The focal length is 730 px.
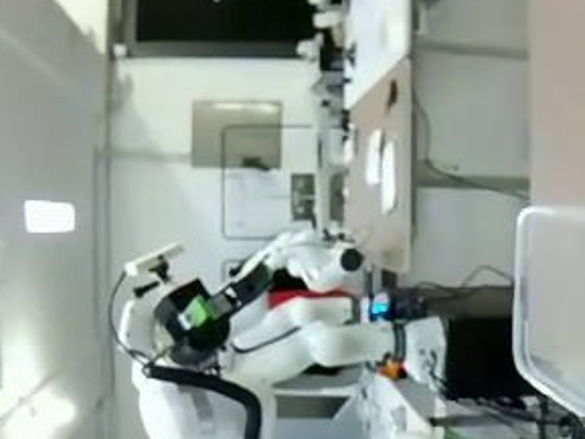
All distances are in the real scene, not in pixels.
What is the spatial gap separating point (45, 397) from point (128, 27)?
264.3 centimetres

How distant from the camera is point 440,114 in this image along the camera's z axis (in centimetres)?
362.2

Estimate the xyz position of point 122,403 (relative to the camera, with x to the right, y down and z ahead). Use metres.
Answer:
(-1.267, 1.338, 5.217)

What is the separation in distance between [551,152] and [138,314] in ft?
2.03

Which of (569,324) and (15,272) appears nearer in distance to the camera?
(569,324)

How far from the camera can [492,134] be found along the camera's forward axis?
3.41 m

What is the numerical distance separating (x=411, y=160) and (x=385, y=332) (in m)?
0.58

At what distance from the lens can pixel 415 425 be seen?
210.0 cm

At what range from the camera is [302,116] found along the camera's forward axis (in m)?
5.13

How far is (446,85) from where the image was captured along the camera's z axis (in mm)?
3585

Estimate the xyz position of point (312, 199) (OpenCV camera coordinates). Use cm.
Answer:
(14.0, -14.4, 517.3)

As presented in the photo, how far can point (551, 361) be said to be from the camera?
99.0 centimetres

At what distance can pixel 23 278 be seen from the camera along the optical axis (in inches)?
142.26

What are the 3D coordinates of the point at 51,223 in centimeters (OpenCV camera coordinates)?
(-137.8, 0.8, 406.5)

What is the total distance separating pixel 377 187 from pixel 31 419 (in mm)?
2360

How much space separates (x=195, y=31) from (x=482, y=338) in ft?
12.02

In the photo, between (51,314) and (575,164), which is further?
(51,314)

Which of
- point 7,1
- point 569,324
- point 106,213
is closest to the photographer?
point 569,324

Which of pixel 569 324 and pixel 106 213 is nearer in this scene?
pixel 569 324

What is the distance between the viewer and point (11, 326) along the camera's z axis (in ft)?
11.19

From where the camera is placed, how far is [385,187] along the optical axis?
213.8 centimetres

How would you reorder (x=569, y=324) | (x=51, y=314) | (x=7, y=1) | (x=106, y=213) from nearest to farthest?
(x=569, y=324) < (x=7, y=1) < (x=51, y=314) < (x=106, y=213)

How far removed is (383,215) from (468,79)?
1.57m
